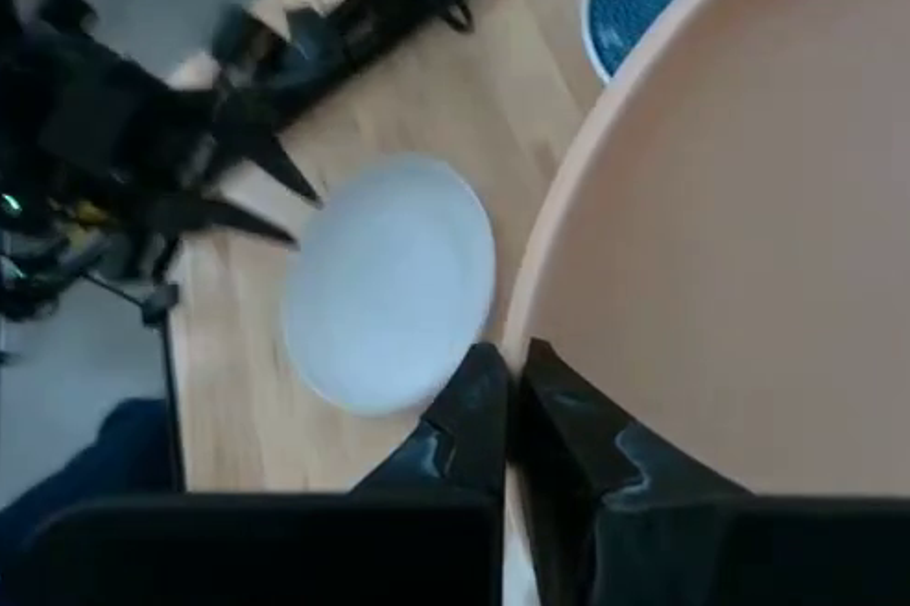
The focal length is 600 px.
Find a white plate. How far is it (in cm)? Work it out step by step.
Position in the image: (388, 285)
Endpoints: (313, 389), (465, 183)
Size in pixels = √((465 − 313)² + (389 − 183)²) = 256 px
Real size ≈ 20.9 cm
Distance = focal length × real size / size in pixels = 600 × 20.9 / 256 = 49.0 cm
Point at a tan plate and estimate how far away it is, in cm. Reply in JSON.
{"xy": [778, 278], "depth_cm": 12.0}
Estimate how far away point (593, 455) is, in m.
0.066
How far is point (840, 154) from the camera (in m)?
0.116
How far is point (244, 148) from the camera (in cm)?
35.5
